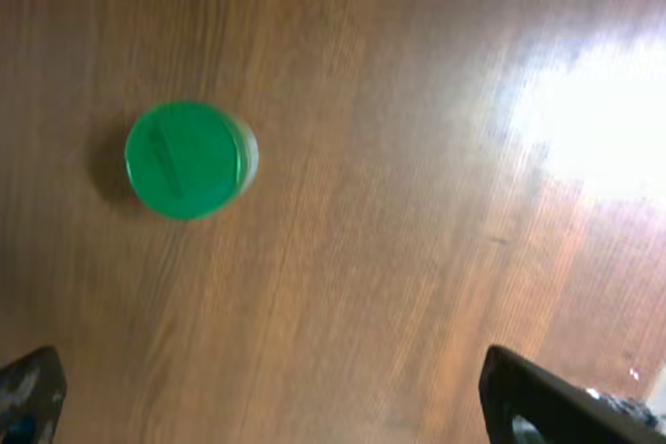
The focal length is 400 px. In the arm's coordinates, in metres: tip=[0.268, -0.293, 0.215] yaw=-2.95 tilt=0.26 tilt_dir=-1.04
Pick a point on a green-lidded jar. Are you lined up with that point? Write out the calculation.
Green-lidded jar: pixel (190, 143)
Spot straight below the gripper: (302, 214)
Offset right in the picture ~ -0.059 m
Offset up in the picture ~ 0.052 m
Picture right, in the arm's axes = (cos(yaw), sin(yaw)) = (cos(-2.95), sin(-2.95)) = (-0.982, -0.190)
Picture up, in the arm's axes = (-sin(yaw), cos(yaw)) = (0.190, -0.982)
Move = offset right * picture right + offset up * picture up = -0.059 * (-0.982, -0.190) + 0.052 * (0.190, -0.982) = (0.068, -0.040) m
Goal = tip + move = (0.268, -0.293) + (0.068, -0.040) = (0.336, -0.333) m
Distance to move = sqrt(0.068**2 + (-0.040)**2) = 0.079 m
Lined up (within 0.02 m)? 0.079 >= 0.02, so no
